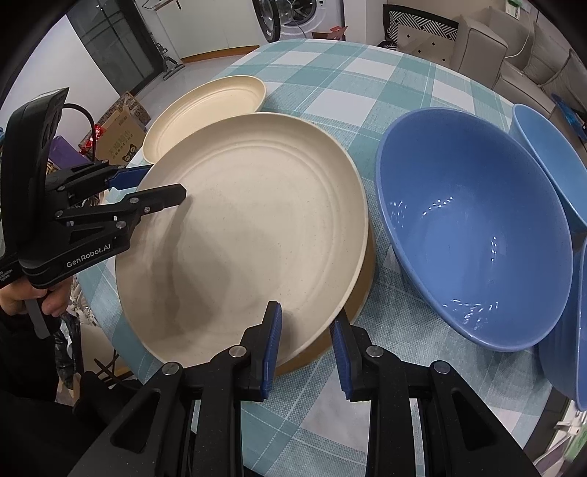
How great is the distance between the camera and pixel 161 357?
0.118m

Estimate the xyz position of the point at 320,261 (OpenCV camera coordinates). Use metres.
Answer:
(0.009, 0.004, 0.135)

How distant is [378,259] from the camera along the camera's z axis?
0.590ft

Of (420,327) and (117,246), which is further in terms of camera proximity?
(420,327)

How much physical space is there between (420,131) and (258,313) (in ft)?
0.551

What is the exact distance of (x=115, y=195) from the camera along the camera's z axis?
10.15 inches

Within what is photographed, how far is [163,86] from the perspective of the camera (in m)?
1.366

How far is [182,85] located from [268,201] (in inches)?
79.01

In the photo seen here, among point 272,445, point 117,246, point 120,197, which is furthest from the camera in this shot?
point 120,197

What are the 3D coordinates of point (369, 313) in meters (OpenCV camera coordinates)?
(0.051, 0.047, 0.167)

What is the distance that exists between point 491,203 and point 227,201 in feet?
0.745

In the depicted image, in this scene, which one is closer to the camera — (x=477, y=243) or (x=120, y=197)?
(x=477, y=243)

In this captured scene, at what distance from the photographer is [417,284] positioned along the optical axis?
87 millimetres

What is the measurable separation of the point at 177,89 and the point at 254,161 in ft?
6.399

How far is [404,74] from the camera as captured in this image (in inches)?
10.59

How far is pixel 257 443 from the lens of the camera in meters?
0.139

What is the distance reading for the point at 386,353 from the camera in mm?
75
